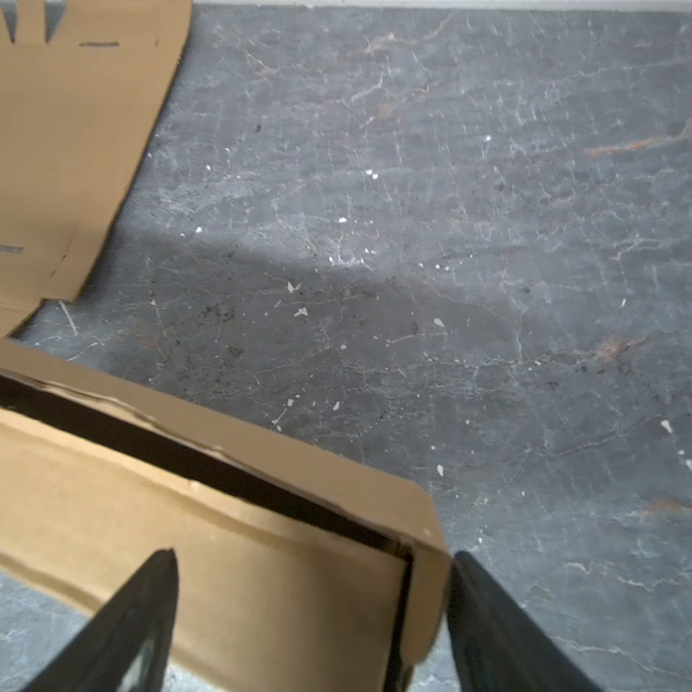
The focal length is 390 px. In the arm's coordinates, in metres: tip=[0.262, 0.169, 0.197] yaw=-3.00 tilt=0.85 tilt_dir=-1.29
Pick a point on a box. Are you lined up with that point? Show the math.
Box: pixel (61, 469)
Spot straight below the gripper: (351, 527)
Offset right in the image ≈ -0.092 m
Offset up in the image ≈ 0.025 m
Image right, in the arm's axes = (cos(yaw), sin(yaw)) = (cos(-3.00), sin(-3.00)) = (-0.990, -0.141)
Image up, in the arm's axes = (-sin(yaw), cos(yaw)) = (0.141, -0.990)
Move = offset right × image right + offset up × image up = -0.092 × (-0.990, -0.141) + 0.025 × (0.141, -0.990) = (0.095, -0.012) m
Target = tip + move = (0.262, 0.169) + (0.095, -0.012) = (0.357, 0.157) m
Length of the move = √(0.095² + (-0.012)²) = 0.096 m
Lined up (within 0.02 m)? 0.096 ≥ 0.02, so no
